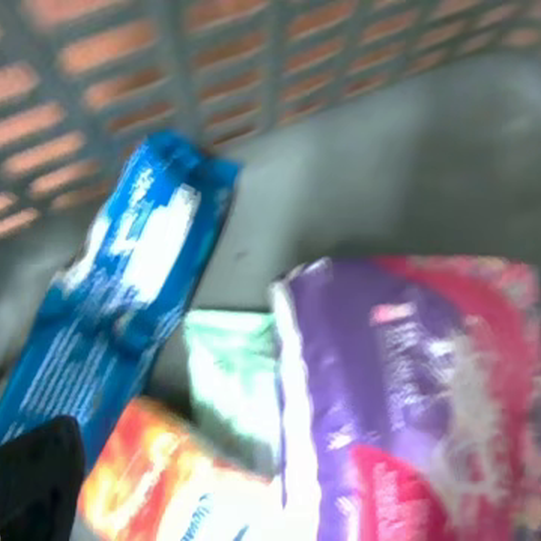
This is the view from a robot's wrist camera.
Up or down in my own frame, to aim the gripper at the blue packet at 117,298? down
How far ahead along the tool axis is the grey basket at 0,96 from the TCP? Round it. 7 cm
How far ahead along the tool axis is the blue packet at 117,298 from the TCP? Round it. 12 cm
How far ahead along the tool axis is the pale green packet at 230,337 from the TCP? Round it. 13 cm
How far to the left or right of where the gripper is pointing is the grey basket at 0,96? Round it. 9 cm left
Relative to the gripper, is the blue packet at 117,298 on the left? yep
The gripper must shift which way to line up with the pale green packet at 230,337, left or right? left
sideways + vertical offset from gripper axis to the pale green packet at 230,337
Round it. 4 cm left and 6 cm down
